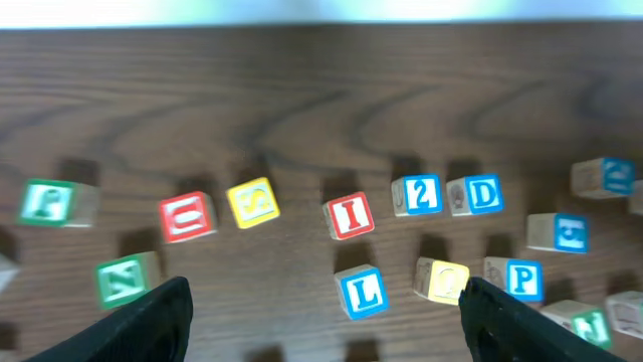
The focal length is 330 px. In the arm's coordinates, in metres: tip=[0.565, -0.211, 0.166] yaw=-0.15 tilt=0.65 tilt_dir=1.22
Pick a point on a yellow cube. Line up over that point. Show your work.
Yellow cube: pixel (251, 196)
Going straight down, the gripper lands at: (289, 261)
Error right in the picture ≈ -0.029 m
Error up in the picture ≈ 0.047 m
Picture right, in the arm's axes = (cos(yaw), sin(yaw)) = (cos(-0.15), sin(-0.15)) = (0.989, -0.149)
Picture up, in the arm's axes = (-sin(yaw), cos(yaw)) = (0.149, 0.989)
Move = error right × picture right + error up × picture up = -0.029 × (0.989, -0.149) + 0.047 × (0.149, 0.989) = (-0.022, 0.051) m
Target = tip + move = (0.565, -0.211) + (-0.022, 0.051) = (0.543, -0.160) m
Distance to move = √((-0.022)² + 0.051²) = 0.056 m
Lined up already (within 0.02 m)? 0.056 ≥ 0.02, so no
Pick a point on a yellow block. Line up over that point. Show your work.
Yellow block: pixel (449, 273)
Going straight down, the gripper lands at: (289, 261)
Error right in the picture ≈ 0.120 m
Error up in the picture ≈ -0.006 m
Picture right, in the arm's axes = (cos(yaw), sin(yaw)) = (cos(-0.15), sin(-0.15)) = (0.989, -0.149)
Picture up, in the arm's axes = (-sin(yaw), cos(yaw)) = (0.149, 0.989)
Move = error right × picture right + error up × picture up = 0.120 × (0.989, -0.149) + (-0.006) × (0.149, 0.989) = (0.118, -0.024) m
Target = tip + move = (0.565, -0.211) + (0.118, -0.024) = (0.683, -0.235) m
Distance to move = √(0.118² + (-0.024)²) = 0.120 m
Lined up already (within 0.02 m)? 0.120 ≥ 0.02, so no
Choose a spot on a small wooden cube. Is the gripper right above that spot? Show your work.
Small wooden cube: pixel (577, 316)
Going straight down, the gripper lands at: (289, 261)
Error right in the picture ≈ 0.228 m
Error up in the picture ≈ -0.040 m
Picture right, in the arm's axes = (cos(yaw), sin(yaw)) = (cos(-0.15), sin(-0.15)) = (0.989, -0.149)
Picture up, in the arm's axes = (-sin(yaw), cos(yaw)) = (0.149, 0.989)
Move = error right × picture right + error up × picture up = 0.228 × (0.989, -0.149) + (-0.040) × (0.149, 0.989) = (0.220, -0.074) m
Target = tip + move = (0.565, -0.211) + (0.220, -0.074) = (0.785, -0.285) m
Distance to move = √(0.220² + (-0.074)²) = 0.232 m
Lined up (within 0.02 m)? 0.232 ≥ 0.02, so no
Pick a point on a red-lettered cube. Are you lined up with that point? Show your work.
Red-lettered cube: pixel (186, 210)
Going straight down, the gripper lands at: (289, 261)
Error right in the picture ≈ -0.074 m
Error up in the picture ≈ 0.036 m
Picture right, in the arm's axes = (cos(yaw), sin(yaw)) = (cos(-0.15), sin(-0.15)) = (0.989, -0.149)
Picture up, in the arm's axes = (-sin(yaw), cos(yaw)) = (0.149, 0.989)
Move = error right × picture right + error up × picture up = -0.074 × (0.989, -0.149) + 0.036 × (0.149, 0.989) = (-0.068, 0.047) m
Target = tip + move = (0.565, -0.211) + (-0.068, 0.047) = (0.497, -0.164) m
Distance to move = √((-0.068)² + 0.047²) = 0.083 m
Lined up (within 0.02 m)? 0.083 ≥ 0.02, so no
